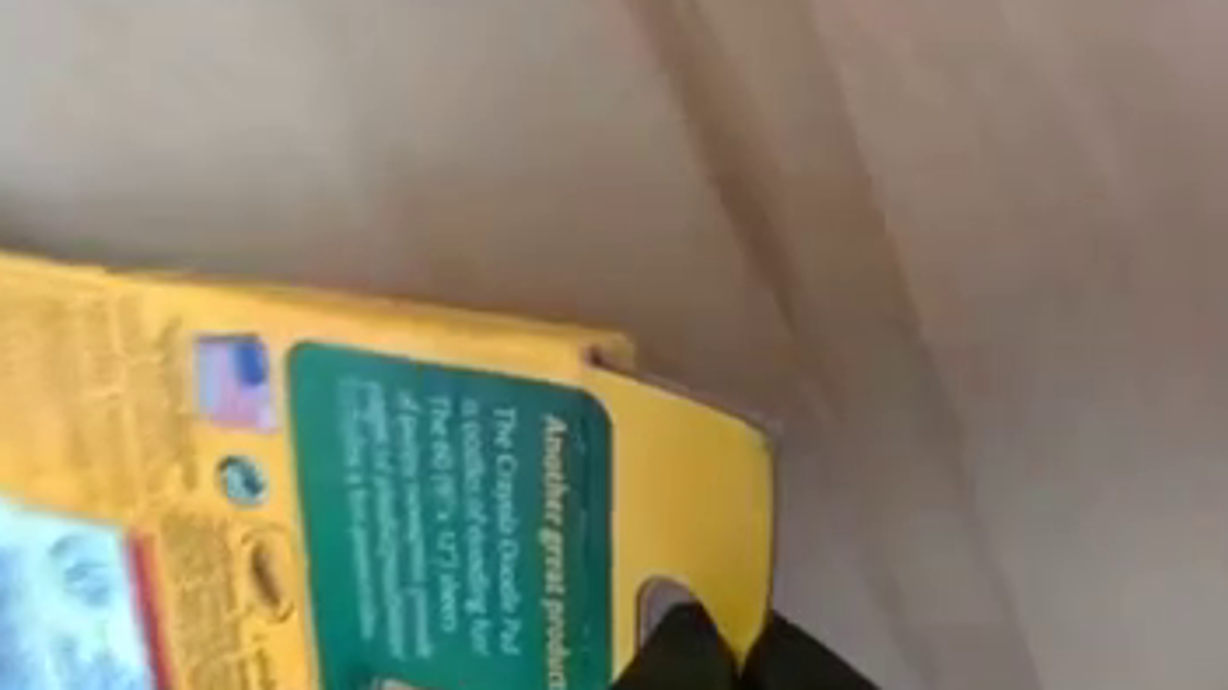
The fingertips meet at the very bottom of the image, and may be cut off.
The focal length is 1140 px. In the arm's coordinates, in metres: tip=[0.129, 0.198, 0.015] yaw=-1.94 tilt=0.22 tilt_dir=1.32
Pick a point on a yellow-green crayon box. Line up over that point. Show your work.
Yellow-green crayon box: pixel (295, 520)
Where the gripper would land: (768, 537)
Offset right in the image ≈ -0.054 m
Offset up in the image ≈ 0.003 m
Image right, in the arm's axes = (cos(yaw), sin(yaw)) = (cos(-1.94), sin(-1.94)) = (-0.361, -0.933)
Image up, in the arm's axes = (-sin(yaw), cos(yaw)) = (0.933, -0.361)
Move = offset right × image right + offset up × image up = -0.054 × (-0.361, -0.933) + 0.003 × (0.933, -0.361) = (0.022, 0.049) m
Goal = tip + move = (0.129, 0.198) + (0.022, 0.049) = (0.151, 0.247) m
Length of the move = √(0.022² + 0.049²) = 0.054 m
Lined up before the move (within 0.02 m)? 0.054 ≥ 0.02, so no
